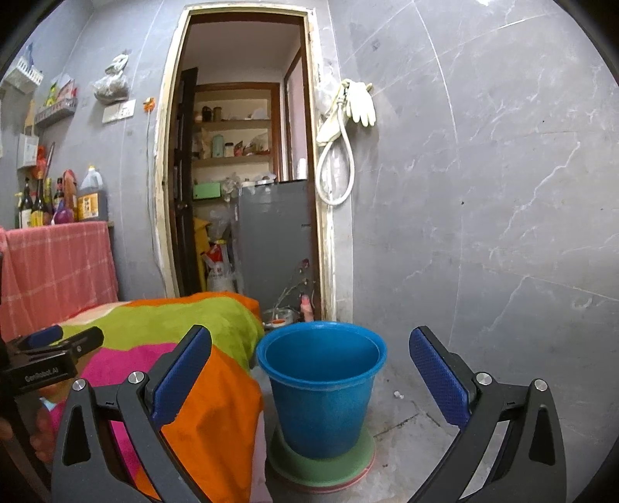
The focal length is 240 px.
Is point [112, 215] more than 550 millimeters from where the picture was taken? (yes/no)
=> Yes
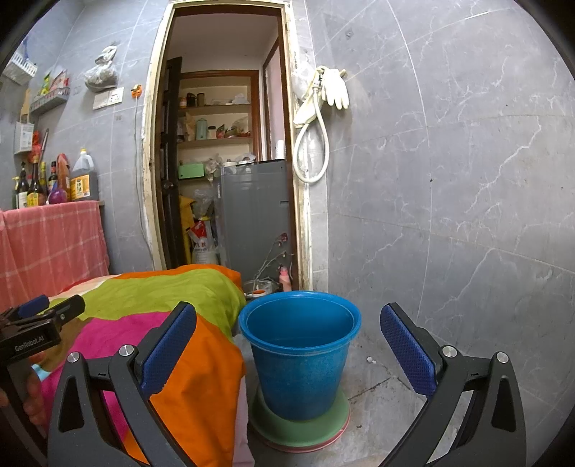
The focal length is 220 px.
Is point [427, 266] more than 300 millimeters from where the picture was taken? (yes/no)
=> Yes
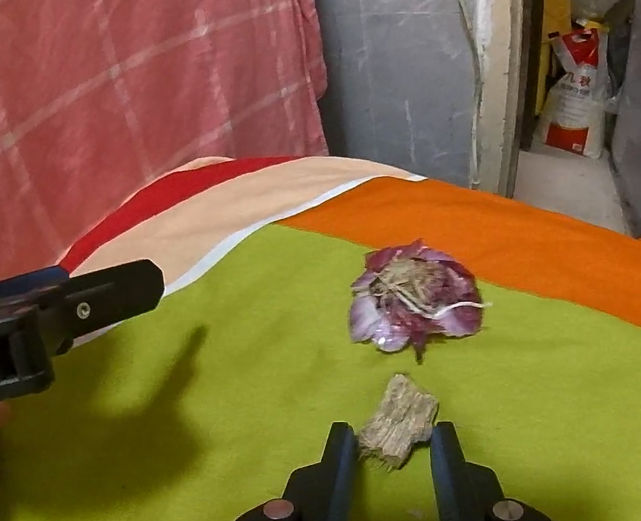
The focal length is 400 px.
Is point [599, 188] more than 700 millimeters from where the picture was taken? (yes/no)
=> Yes
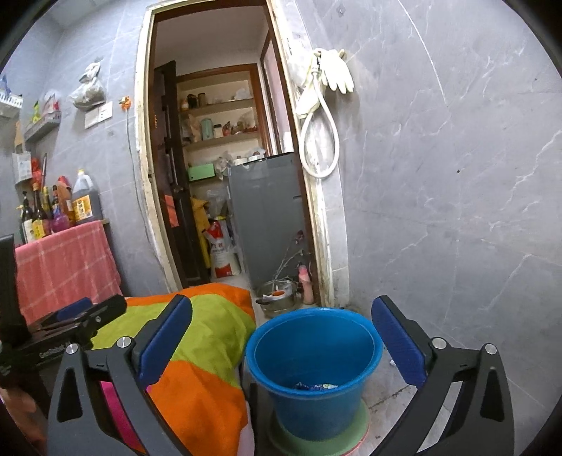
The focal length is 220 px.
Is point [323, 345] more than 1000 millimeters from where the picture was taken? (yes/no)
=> No
